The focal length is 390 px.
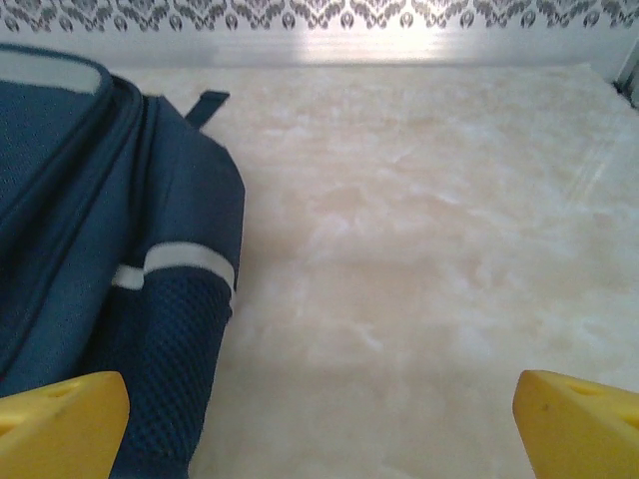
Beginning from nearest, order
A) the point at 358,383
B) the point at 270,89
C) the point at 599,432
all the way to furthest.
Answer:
the point at 599,432 < the point at 358,383 < the point at 270,89

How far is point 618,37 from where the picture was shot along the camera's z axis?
38.9 cm

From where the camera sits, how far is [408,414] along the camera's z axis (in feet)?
0.551

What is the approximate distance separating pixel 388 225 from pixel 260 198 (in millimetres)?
90

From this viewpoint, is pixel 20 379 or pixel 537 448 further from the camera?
pixel 20 379

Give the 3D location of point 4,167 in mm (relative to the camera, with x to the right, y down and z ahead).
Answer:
(-133, -32, 164)

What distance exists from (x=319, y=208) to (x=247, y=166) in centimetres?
7.4

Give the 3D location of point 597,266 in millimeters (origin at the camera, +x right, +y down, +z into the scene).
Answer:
(158, 13, 220)

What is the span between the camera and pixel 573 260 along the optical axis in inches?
8.81

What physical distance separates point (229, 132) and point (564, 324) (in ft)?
0.905

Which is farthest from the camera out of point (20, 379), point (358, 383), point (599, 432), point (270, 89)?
point (270, 89)

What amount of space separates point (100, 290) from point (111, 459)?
0.272ft

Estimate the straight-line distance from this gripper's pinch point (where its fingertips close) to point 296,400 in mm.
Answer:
88

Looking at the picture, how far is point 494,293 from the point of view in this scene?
210 mm

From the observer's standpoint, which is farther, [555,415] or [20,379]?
[20,379]

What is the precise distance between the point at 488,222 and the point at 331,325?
12.5cm

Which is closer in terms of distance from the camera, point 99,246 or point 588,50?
point 99,246

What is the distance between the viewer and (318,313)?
20.5 cm

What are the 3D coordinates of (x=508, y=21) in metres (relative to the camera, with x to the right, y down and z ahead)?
(0.187, -0.220, 0.385)

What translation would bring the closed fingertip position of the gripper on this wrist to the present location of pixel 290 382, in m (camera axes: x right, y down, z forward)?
(-0.014, 0.028, 0.086)

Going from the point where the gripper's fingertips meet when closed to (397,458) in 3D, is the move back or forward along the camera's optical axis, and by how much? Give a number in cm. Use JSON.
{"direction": "forward", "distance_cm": 6.3}

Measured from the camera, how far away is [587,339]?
190 mm

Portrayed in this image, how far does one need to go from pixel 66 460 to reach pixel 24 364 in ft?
0.262

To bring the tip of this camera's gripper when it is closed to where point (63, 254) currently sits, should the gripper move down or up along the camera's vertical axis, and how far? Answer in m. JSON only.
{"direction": "up", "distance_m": 0.031}

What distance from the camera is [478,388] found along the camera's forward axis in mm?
175

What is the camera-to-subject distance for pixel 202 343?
0.148m

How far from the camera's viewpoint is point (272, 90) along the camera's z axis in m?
0.382
